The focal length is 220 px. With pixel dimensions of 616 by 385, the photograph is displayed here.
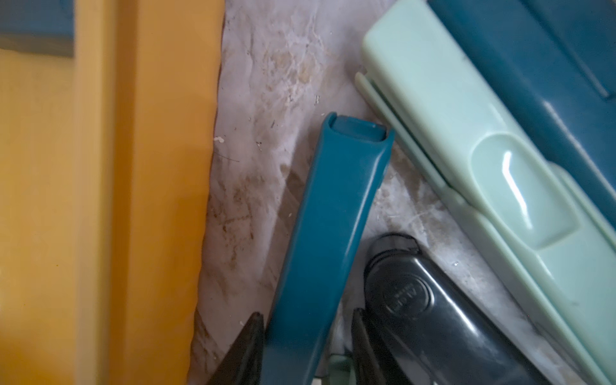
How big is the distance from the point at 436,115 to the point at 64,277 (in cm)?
25.2

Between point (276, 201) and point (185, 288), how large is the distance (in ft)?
0.208

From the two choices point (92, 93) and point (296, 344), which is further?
point (296, 344)

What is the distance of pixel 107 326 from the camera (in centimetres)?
6.7

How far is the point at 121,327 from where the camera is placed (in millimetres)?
74

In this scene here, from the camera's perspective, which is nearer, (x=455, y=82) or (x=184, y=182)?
(x=455, y=82)

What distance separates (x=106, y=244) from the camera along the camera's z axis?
6.2 centimetres

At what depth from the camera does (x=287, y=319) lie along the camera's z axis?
8.7 centimetres

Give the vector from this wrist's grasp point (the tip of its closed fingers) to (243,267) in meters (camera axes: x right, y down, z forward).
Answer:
(-0.035, -0.014, 0.031)

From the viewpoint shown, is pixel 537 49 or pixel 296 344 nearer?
pixel 537 49

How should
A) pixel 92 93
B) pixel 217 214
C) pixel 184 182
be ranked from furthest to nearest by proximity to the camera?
pixel 217 214, pixel 184 182, pixel 92 93

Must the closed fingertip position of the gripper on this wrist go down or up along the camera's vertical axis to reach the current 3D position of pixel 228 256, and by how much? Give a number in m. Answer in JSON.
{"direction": "up", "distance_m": 0.019}

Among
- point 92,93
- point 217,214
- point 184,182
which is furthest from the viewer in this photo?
point 217,214

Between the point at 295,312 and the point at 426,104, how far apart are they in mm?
82

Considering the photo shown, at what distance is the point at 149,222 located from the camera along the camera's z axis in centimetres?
7.8

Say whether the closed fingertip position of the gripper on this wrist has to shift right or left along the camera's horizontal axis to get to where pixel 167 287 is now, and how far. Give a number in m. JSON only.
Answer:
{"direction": "left", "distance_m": 0.062}

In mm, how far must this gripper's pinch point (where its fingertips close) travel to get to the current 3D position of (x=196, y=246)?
67

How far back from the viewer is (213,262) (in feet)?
0.433

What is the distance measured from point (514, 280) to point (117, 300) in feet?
0.435

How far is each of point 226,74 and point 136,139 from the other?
0.069 metres

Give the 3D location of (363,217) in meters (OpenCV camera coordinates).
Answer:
(0.021, 0.006, 0.077)

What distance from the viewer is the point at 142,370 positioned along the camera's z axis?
90 mm

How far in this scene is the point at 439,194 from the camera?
0.295 ft

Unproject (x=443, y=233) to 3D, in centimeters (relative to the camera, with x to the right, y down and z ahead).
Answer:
(6.3, 1.4, 9.7)

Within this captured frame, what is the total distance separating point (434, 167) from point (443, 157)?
0.048 ft

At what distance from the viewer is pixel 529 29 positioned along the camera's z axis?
61mm

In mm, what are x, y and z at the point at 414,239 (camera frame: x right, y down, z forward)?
(50, 17, 97)
